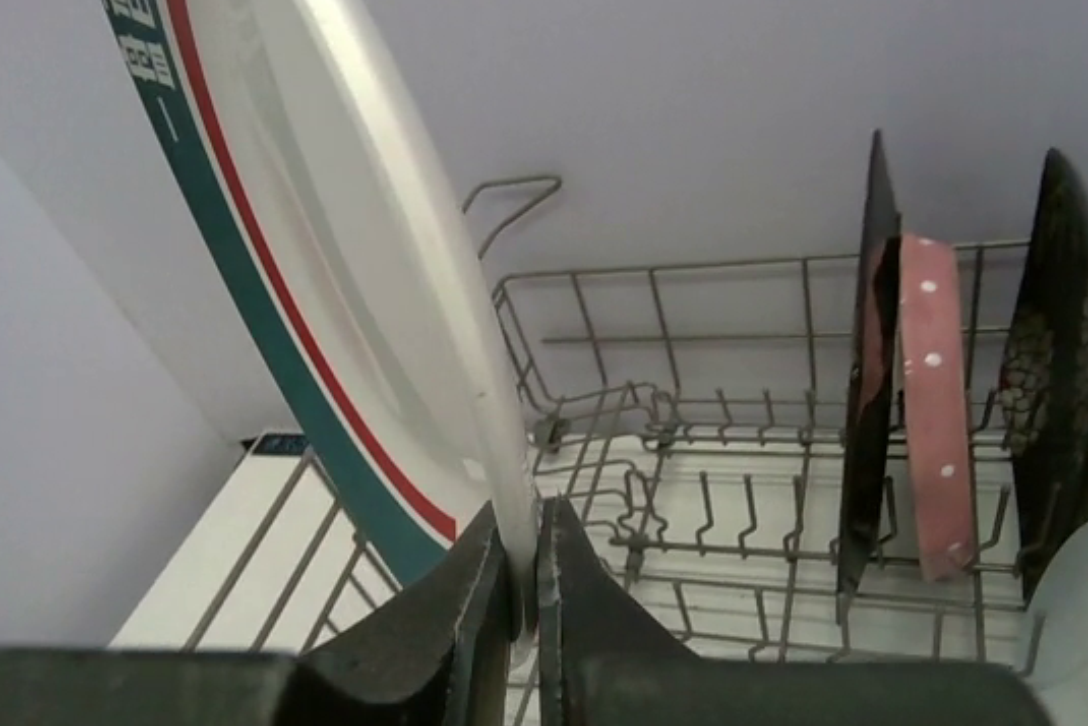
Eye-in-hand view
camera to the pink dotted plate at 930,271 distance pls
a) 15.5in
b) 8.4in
a) 15.5in
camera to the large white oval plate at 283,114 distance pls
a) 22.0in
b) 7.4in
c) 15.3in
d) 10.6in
b) 7.4in
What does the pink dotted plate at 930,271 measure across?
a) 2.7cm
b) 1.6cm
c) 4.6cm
a) 2.7cm
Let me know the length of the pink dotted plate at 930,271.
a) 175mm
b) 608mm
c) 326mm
a) 175mm
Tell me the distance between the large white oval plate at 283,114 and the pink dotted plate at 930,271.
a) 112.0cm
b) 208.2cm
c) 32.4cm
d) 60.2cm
c) 32.4cm
